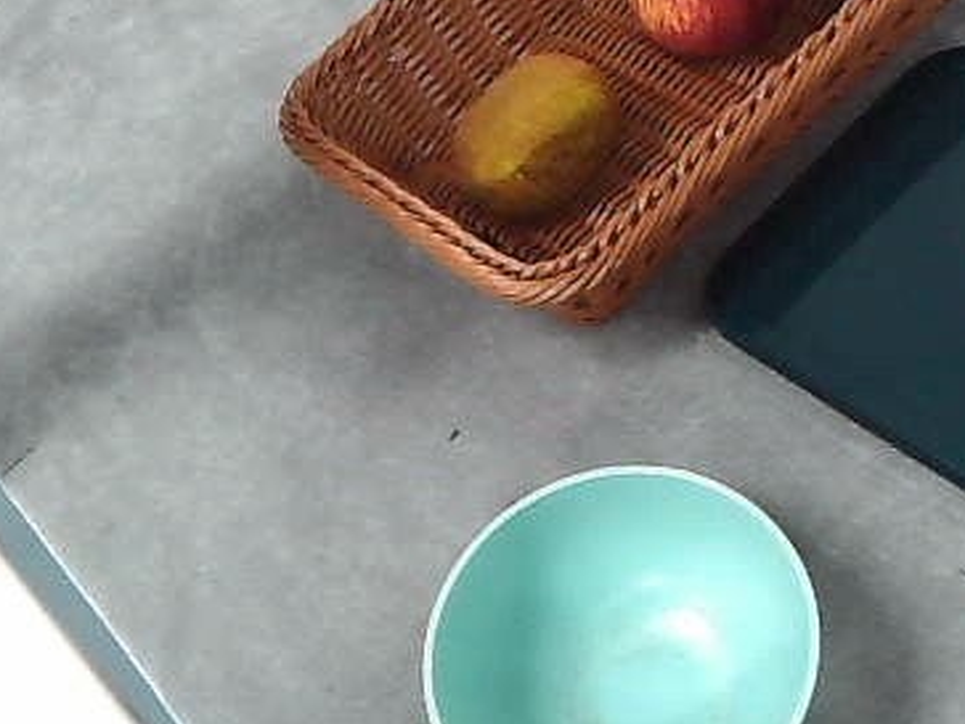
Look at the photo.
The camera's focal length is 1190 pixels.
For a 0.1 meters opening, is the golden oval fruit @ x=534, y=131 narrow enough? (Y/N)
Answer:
Y.
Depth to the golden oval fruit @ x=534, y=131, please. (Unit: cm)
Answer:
47 centimeters, roughly.
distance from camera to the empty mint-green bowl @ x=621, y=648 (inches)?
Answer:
Somewhere near 16 inches.
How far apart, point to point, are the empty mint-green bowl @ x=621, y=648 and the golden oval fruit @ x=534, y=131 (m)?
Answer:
Around 0.21 meters, point to point.
